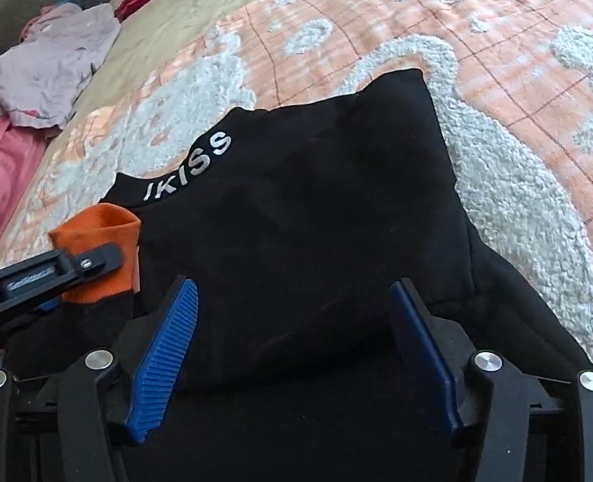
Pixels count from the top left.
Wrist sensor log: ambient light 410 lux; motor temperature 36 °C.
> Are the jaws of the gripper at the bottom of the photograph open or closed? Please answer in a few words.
The jaws are open.
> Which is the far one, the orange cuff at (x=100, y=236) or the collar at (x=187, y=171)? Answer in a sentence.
That would be the collar.
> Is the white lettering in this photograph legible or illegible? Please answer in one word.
Legible
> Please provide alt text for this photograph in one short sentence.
A black garment with white lettering lies on a patterned peach and white blanket in front of a robotic gripper.
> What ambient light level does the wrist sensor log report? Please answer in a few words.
410 lux
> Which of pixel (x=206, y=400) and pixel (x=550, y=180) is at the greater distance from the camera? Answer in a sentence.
Pixel (x=206, y=400) sits farther back.
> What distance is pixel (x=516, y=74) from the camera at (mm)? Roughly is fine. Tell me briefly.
Approximately 202 mm.
